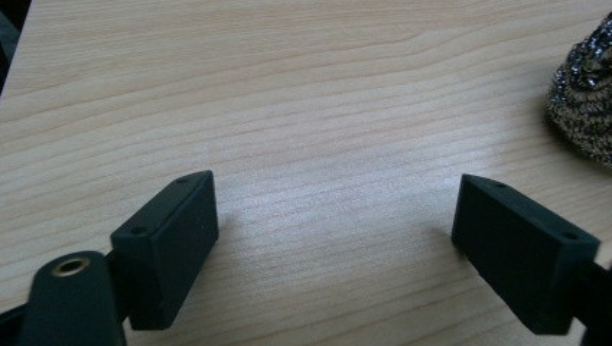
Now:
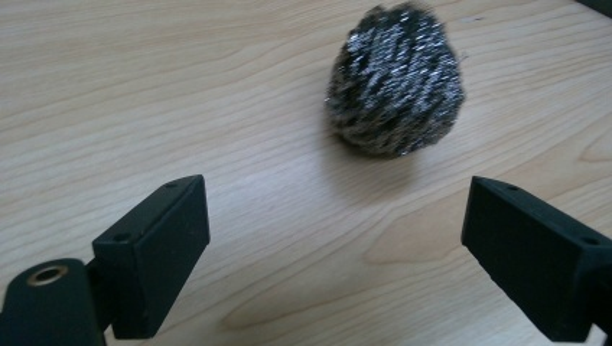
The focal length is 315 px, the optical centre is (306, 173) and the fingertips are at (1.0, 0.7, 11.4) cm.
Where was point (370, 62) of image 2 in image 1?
out of view
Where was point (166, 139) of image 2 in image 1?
[345, 122]
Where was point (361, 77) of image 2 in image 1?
out of view
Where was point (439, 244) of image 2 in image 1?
out of view
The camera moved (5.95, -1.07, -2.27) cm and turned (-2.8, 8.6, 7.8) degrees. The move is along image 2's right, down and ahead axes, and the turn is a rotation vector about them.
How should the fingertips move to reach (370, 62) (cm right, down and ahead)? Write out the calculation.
Match in image 1: out of view, so can't triangulate
Estimated depth ~ 11.9 cm
Right of the camera = (x - centre x) * depth / focal length = (370 - 306) * 11.9 / 315 = 2.4 cm
Down from the camera = (y - centre y) * depth / focal length = (62 - 173) * 11.9 / 315 = -4.2 cm
From the fingertips = (right, down, depth) - fingertips = (2.4, -4.2, 11.9) - (1.0, 0.7, 11.4) = (1.4, -4.9, 0.5) cm
Between the fingers? no
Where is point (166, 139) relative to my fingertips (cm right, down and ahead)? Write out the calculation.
Match in image 1: (345, 122)
Lens distortion: small
Corrected for the turn = (345, 122) rotated by (2.8, -8.6, -7.8) degrees = (289, 105)
Parallax in x = 289 - 166 = 123 px
Pixels from centre = 289 - 306 = -17 px
Depth = (focal length * move right - pixels from centre * move ahead) / parallax = (315 * 5.95 - (-17) * (-2.27)) / 123 = (1874.25 - 38.59) / 123 = 1835.66 / 123 = 14.9 cm
Right of the camera = (x - centre x) * depth / focal length = (166 - 306) * 14.9 / 315 = -6.6 cm
Down from the camera = (y - centre y) * depth / focal length = (139 - 173) * 14.9 / 315 = -1.6 cm
From the fingertips = (right, down, depth) - fingertips = (-6.6, -1.6, 14.9) - (1.0, 0.7, 11.4) = (-7.6, -2.3, 3.5) cm
Between the fingers? no
